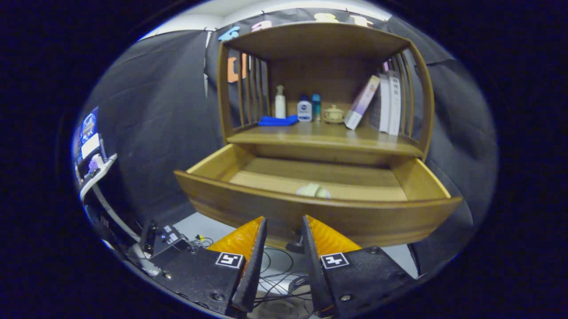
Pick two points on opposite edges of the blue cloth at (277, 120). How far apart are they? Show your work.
True span ≈ 16.1 cm
Opposite edges: (258, 121), (298, 120)
Span in pixels = √((298 - 258)² + (121 - 120)²) = 40 px
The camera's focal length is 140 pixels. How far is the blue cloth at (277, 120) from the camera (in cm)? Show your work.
Depth = focal length × true span / span in pixels = 140 × 16.1 / 40 = 56.4 cm
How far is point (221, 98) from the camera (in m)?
0.33
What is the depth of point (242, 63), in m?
0.36
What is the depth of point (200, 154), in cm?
105.4
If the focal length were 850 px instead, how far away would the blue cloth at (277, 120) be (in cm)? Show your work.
Depth = focal length × true span / span in pixels = 850 × 16.1 / 40 = 342.1 cm
